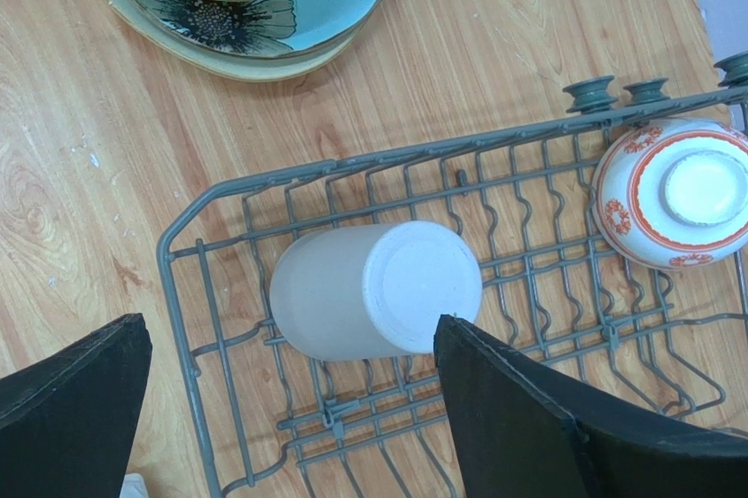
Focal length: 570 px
**If the robot grabbed at the view's centre and missed the red-orange-and-white patterned bowl at (684,192), on which side of the red-orange-and-white patterned bowl at (684,192) did that attempt land, right or left?
1. right 2. left**
2

**To push the red-orange-and-white patterned bowl at (684,192) off the farther of the photo's left and right edges, which side of it do I poke, right or left?
1. right 2. left**
1

